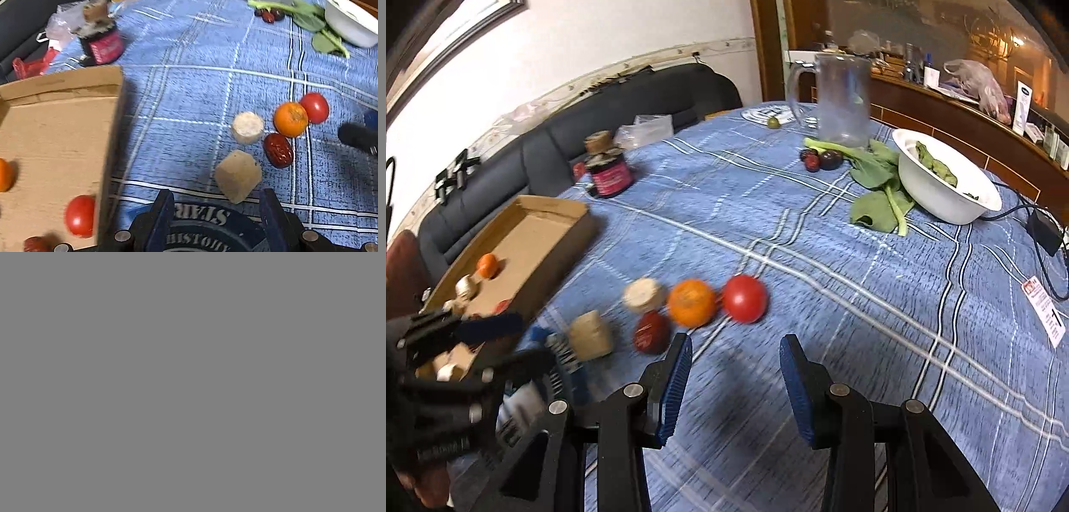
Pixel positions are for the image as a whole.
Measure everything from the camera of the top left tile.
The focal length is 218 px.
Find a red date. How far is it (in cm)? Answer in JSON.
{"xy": [278, 150], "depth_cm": 17.2}
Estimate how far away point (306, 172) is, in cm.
17.7
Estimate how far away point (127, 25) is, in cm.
30.9
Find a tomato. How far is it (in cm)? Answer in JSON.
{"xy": [81, 216], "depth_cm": 12.2}
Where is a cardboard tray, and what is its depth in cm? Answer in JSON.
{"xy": [61, 90], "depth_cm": 20.1}
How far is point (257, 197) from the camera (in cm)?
16.4
